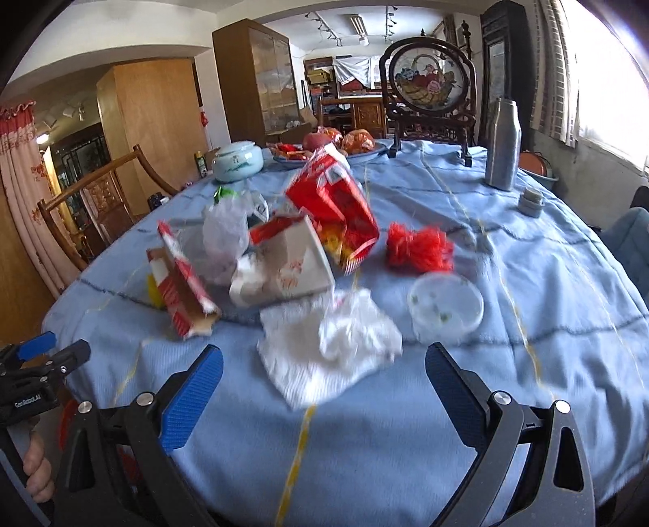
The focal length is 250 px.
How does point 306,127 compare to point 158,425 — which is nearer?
point 158,425

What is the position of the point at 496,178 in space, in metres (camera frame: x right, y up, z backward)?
(0.345, 0.197, -0.396)

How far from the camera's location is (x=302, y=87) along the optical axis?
3214 millimetres

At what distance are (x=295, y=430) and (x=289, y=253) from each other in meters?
0.13

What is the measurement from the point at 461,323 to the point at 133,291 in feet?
1.18

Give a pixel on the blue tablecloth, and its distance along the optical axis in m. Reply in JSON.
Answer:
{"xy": [406, 426], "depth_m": 0.115}

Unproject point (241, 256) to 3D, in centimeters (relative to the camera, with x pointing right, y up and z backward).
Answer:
(-7.7, 1.7, -21.7)

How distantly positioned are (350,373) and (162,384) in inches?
5.39

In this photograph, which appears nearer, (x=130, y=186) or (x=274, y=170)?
(x=274, y=170)

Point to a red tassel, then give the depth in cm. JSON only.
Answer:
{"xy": [420, 247], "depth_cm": 21.8}

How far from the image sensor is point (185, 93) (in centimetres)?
172.6

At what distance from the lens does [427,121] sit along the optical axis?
0.55 metres

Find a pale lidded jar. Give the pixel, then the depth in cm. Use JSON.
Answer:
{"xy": [237, 160], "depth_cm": 53.7}

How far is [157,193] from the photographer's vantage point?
1.66 metres

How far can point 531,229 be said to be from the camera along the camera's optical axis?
275mm

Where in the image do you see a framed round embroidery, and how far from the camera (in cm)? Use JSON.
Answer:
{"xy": [426, 81], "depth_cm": 47.2}

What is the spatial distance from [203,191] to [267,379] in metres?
0.53

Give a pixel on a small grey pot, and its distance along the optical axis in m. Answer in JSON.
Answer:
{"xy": [531, 201], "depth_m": 0.298}

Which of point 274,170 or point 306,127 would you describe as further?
point 306,127

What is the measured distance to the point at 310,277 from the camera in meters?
0.19

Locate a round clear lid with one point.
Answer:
(446, 310)

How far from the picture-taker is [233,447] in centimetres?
11.1

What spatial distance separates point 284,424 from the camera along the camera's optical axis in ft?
0.41
